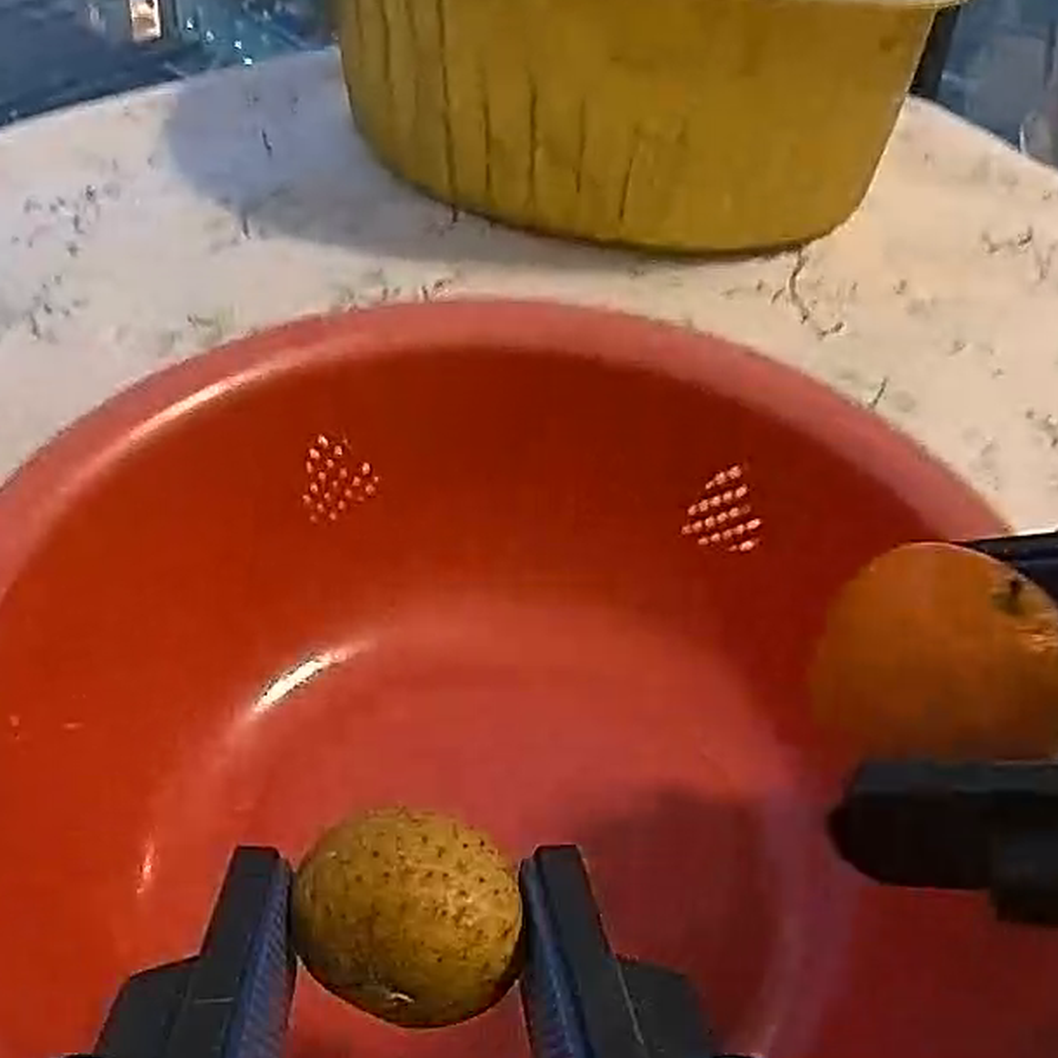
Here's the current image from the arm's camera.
To place the yellow tub @ (613,73) at the red bowl @ (437,609), the robot would have to move it horizontally to the left in the image.
Distance to the camera of the small yellow-brown fruit @ (406,914), compared with the red bowl @ (437,609): closer.
from the camera's view, the small yellow-brown fruit @ (406,914) is, relative to the yellow tub @ (613,73), on the left.
The answer for where the small yellow-brown fruit @ (406,914) is vertically in the image relative to the yellow tub @ (613,73) is down.
The way the small yellow-brown fruit @ (406,914) must go, vertically in the frame, to land at the red bowl @ (437,609) is up.
the depth move for the yellow tub @ (613,73) to reach the small yellow-brown fruit @ (406,914), relative to the camera, is closer
In this photo, the way the small yellow-brown fruit @ (406,914) must go, left or right, to reach the orange @ (942,653) is right.
